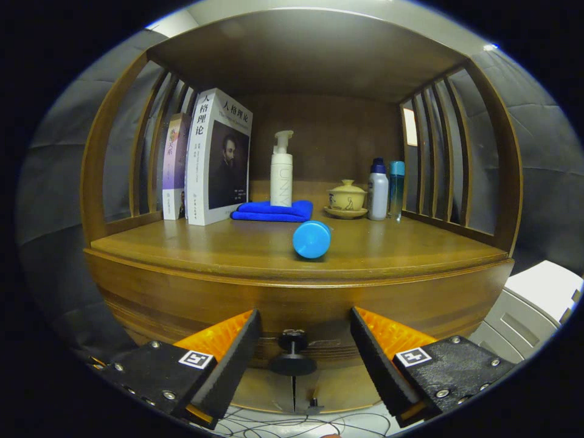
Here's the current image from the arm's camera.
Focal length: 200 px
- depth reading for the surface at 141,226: 25.7 centimetres
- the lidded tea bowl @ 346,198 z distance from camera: 35.3 centimetres
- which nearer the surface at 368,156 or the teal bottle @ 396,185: The teal bottle @ 396,185
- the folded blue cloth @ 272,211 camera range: 33.3 centimetres
